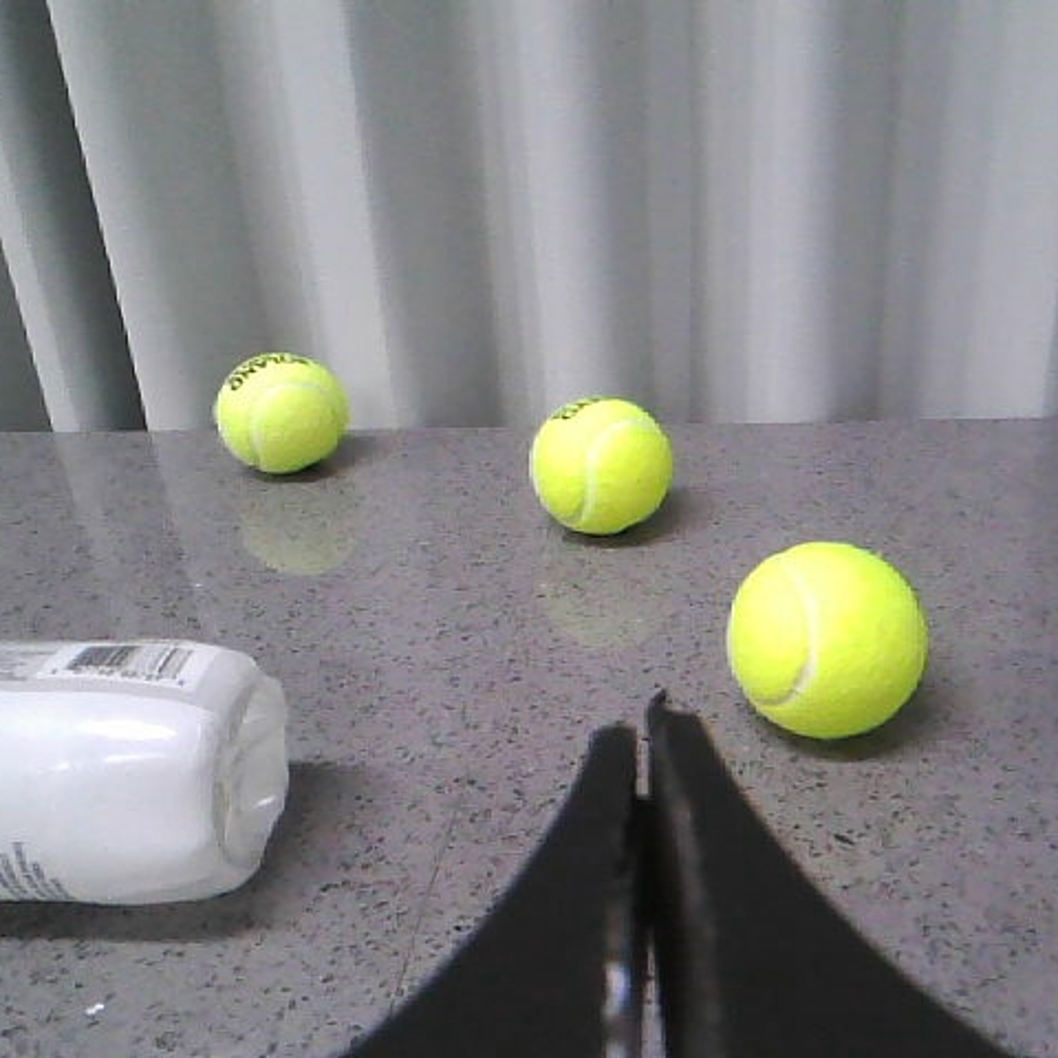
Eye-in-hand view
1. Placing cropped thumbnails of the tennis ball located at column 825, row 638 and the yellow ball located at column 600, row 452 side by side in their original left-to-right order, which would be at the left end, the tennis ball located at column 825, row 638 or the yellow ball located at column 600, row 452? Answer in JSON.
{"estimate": "the yellow ball"}
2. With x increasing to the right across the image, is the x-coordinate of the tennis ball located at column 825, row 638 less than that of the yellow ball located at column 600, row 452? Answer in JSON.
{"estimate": "no"}
